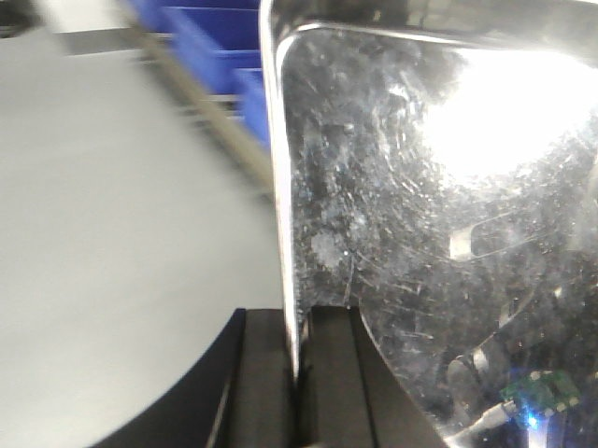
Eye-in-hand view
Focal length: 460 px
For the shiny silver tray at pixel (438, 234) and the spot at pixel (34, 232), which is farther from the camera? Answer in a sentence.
Of the shiny silver tray at pixel (438, 234) and the spot at pixel (34, 232), the one farther from the camera is the spot at pixel (34, 232).
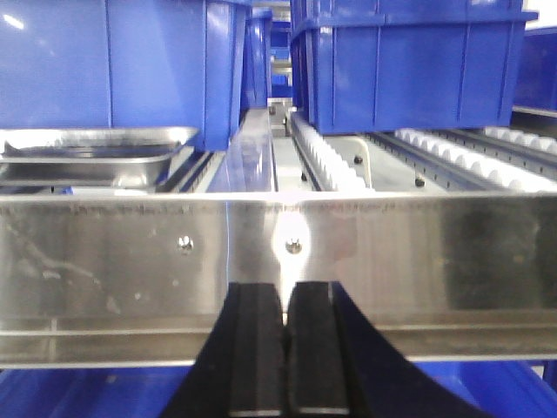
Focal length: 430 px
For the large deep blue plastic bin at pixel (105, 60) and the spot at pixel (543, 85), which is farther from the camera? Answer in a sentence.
Of the large deep blue plastic bin at pixel (105, 60) and the spot at pixel (543, 85), the one farther from the camera is the spot at pixel (543, 85).
